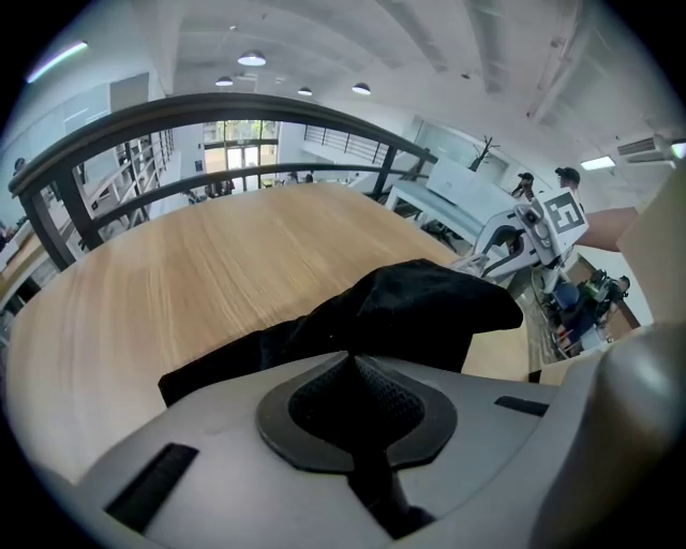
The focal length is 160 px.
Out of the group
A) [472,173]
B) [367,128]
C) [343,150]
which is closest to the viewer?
[367,128]

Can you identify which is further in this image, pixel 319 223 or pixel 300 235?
pixel 319 223

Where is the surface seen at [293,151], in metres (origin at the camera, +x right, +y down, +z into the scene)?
(-2.275, -5.009, 5.593)

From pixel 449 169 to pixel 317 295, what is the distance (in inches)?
47.97

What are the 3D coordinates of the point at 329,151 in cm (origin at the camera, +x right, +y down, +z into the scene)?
(-74.8, -483.1, 555.8)

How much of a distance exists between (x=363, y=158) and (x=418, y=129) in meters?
2.196

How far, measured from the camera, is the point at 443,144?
4.089m

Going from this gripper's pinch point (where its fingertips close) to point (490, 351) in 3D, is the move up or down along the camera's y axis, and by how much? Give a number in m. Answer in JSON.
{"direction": "down", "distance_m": 0.086}

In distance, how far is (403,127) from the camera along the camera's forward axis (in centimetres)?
412.6

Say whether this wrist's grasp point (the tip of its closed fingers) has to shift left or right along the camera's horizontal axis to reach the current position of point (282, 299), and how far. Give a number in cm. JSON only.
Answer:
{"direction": "left", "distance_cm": 9.4}

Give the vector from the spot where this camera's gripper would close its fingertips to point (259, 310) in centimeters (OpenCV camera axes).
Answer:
(-11.6, -0.8, 7.2)

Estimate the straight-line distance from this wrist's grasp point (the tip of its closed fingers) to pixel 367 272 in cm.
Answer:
17.6

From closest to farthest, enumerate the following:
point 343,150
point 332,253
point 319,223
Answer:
1. point 332,253
2. point 319,223
3. point 343,150

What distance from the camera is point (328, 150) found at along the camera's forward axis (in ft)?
18.236

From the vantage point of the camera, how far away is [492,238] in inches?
8.11

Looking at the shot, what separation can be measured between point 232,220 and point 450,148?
6536 millimetres

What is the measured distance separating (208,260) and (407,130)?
21.658 ft

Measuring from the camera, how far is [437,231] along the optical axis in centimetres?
212.1

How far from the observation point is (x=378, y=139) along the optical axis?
71.2 cm

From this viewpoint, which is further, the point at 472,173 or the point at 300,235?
the point at 472,173

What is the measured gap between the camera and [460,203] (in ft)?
2.974

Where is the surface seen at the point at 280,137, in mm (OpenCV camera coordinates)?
(-2569, -5116, 4816)

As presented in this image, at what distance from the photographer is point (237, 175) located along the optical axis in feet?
1.383

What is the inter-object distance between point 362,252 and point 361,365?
241mm

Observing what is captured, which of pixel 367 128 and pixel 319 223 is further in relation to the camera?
pixel 367 128

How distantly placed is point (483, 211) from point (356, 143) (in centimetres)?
592.9

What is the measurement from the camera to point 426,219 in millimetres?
2085
